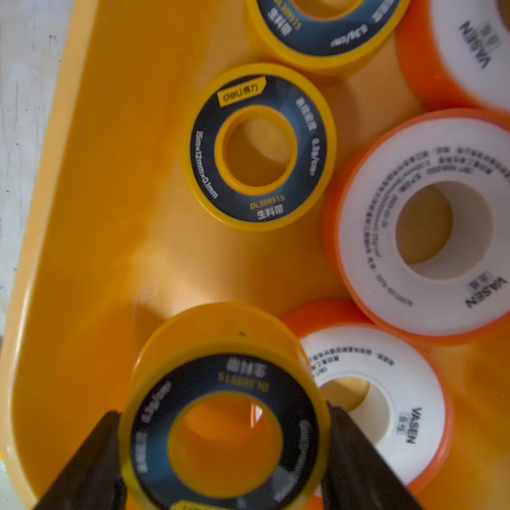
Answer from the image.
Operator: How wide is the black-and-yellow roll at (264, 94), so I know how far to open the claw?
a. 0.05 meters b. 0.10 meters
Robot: a
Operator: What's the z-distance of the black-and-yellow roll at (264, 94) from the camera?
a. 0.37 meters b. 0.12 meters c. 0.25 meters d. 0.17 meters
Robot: b
